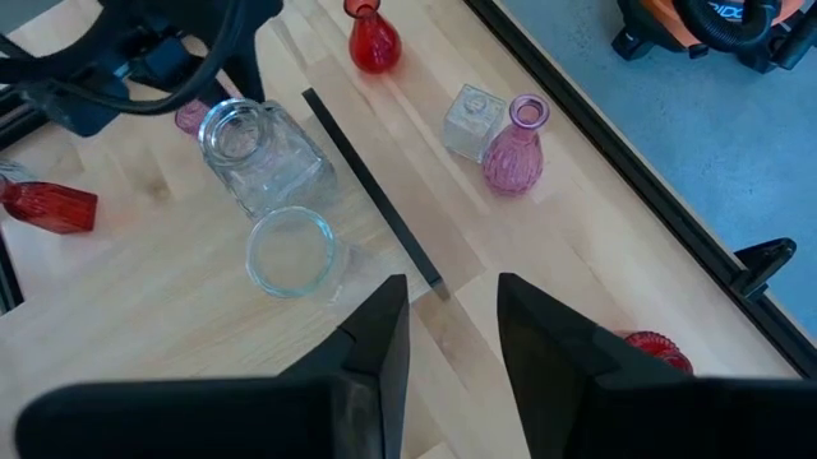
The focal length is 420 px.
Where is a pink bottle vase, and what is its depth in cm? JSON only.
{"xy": [512, 163], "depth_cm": 44.0}
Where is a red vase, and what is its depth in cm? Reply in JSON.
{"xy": [375, 46], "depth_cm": 52.1}
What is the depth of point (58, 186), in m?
0.511
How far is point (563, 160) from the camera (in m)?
0.503
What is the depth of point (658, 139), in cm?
132.4
